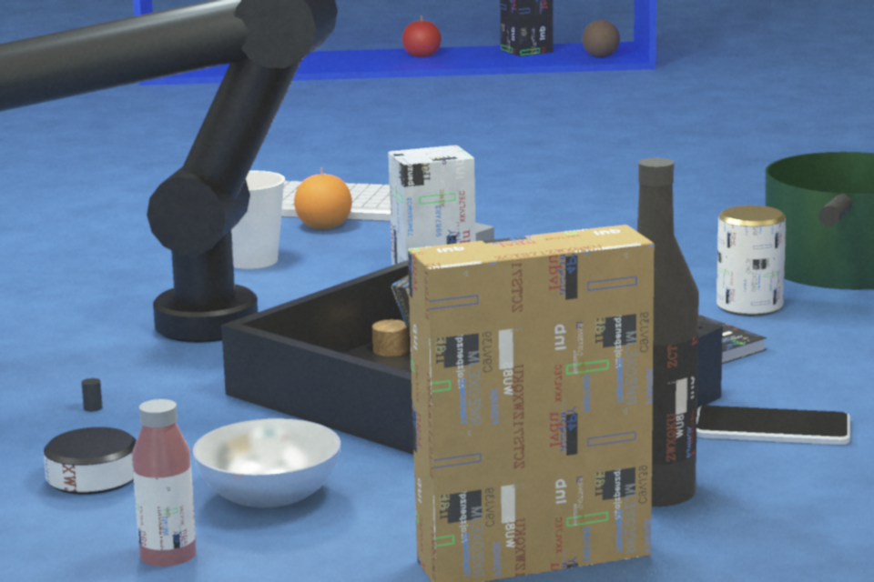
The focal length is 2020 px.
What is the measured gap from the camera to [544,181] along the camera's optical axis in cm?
282.9

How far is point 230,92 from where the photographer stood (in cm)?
214.0

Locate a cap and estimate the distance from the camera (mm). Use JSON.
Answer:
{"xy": [92, 395], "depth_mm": 2014}

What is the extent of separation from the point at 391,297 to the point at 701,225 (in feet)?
1.86

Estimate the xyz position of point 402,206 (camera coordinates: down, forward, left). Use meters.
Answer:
(-0.096, 2.315, 0.039)

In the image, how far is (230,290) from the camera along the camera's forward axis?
2236mm

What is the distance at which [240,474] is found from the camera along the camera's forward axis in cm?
173.8

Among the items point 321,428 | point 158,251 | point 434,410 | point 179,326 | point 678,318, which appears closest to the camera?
point 434,410

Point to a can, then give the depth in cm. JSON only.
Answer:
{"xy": [89, 460], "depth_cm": 181.2}

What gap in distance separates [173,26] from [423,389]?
0.66 meters

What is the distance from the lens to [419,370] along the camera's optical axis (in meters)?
1.60

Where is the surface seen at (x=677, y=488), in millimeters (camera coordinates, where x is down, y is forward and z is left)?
(173, 1768, -210)

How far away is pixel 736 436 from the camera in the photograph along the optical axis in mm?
1907

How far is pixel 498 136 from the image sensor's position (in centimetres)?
308.6

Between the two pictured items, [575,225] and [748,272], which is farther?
[575,225]

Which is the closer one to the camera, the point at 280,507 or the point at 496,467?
the point at 496,467

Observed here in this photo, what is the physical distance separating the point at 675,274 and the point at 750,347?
441mm

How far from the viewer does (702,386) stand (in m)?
1.99

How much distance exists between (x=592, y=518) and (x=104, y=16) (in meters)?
2.75
